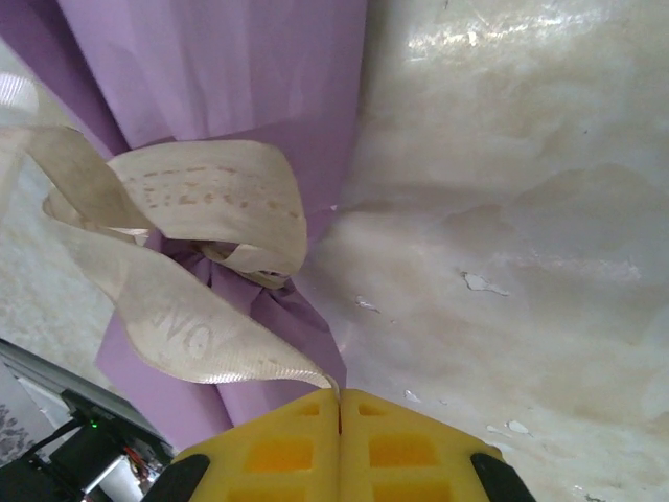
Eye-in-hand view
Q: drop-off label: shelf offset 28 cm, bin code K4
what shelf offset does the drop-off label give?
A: The label gives a shelf offset of 28 cm.
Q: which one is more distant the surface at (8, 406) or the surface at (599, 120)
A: surface at (8, 406)
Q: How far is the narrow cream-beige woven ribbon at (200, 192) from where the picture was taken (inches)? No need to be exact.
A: 4
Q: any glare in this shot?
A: Yes, there are bright reflections on the shiny marbled surface, including near the top right.
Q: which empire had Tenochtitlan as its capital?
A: Tenochtitlan was the capital of the Aztec Empire.
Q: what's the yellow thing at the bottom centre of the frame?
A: the gripper's fingers
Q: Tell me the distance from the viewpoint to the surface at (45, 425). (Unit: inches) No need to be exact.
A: 29
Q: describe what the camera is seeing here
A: A yellow gripper is at the end of a cream ribbon tied around gathered purple material, lying on a glossy marbled surface with a few chipped spots.
